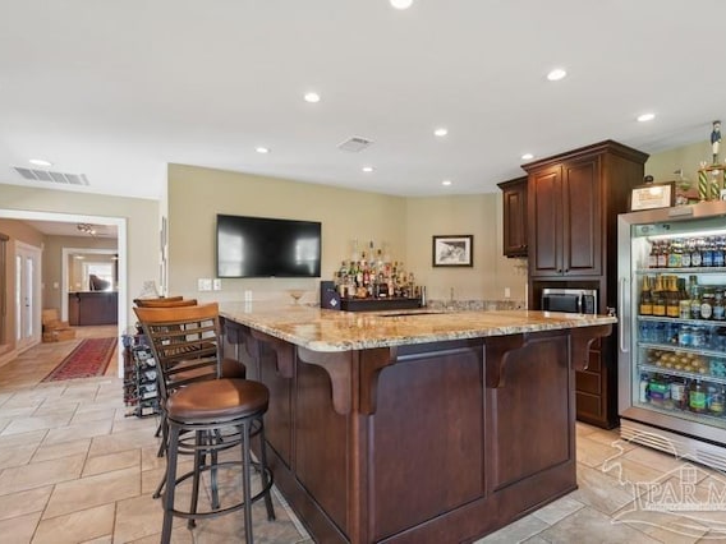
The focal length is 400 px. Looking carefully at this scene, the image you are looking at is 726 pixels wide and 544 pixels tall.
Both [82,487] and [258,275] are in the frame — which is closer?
[82,487]

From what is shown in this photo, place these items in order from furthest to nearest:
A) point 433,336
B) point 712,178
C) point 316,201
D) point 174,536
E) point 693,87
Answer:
1. point 316,201
2. point 712,178
3. point 693,87
4. point 174,536
5. point 433,336

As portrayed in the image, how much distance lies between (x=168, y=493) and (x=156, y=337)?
723 mm

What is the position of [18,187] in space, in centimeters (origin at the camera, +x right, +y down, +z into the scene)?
(-415, -103, 497)

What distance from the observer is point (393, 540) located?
1.69 meters

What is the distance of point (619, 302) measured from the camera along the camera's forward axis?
3109 mm

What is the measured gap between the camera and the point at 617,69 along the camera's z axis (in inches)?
85.7

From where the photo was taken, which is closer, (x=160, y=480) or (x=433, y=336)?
(x=433, y=336)

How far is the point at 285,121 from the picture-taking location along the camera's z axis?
2988mm

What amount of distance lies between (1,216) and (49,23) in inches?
169

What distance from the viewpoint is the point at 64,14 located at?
179 centimetres

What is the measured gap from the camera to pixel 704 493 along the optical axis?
2310 mm

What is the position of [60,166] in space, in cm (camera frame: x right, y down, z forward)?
(-306, -107, 416)

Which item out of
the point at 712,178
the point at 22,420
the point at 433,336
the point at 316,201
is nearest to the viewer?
the point at 433,336

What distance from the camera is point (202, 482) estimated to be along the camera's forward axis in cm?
253

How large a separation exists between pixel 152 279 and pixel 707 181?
619 centimetres

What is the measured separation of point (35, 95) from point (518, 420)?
346cm

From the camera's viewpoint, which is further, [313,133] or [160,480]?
[313,133]

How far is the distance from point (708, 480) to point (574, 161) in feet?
8.48

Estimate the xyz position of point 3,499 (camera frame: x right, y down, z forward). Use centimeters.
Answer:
(-207, 132, 238)

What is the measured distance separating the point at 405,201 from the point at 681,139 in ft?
10.4

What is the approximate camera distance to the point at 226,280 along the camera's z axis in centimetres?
435

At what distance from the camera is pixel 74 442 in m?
3.19
